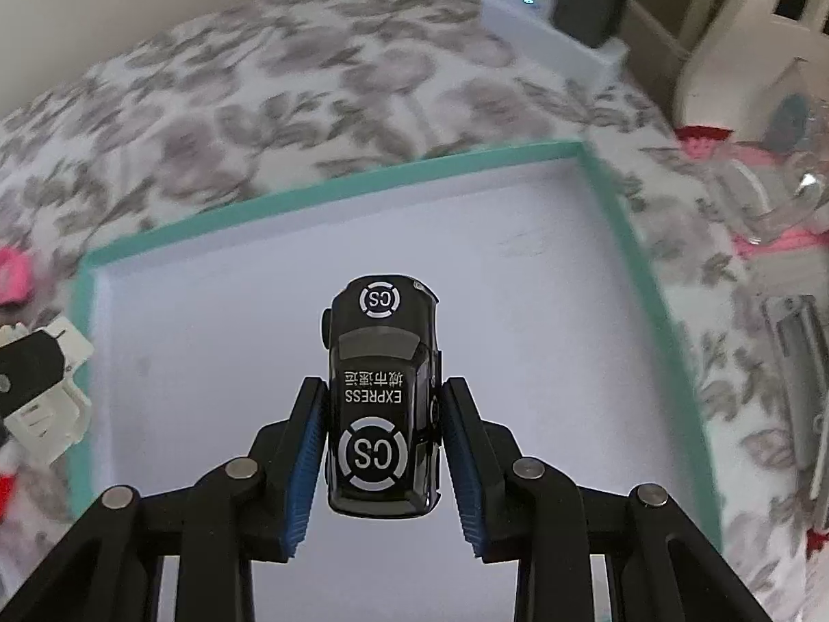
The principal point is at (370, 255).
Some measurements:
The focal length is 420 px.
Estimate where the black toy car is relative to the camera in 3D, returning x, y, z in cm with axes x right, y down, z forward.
(0.0, 2.9, 10.3)

